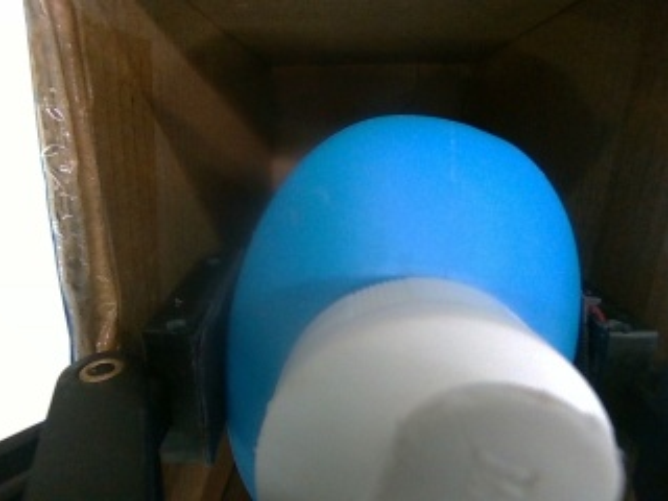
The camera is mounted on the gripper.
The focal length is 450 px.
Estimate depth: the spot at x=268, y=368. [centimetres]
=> Approximately 7.4 centimetres.
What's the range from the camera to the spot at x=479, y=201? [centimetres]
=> Close to 7.3 centimetres.
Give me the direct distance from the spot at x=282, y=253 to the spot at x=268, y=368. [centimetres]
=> Just about 1.9 centimetres.
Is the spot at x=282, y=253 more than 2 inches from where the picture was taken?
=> yes
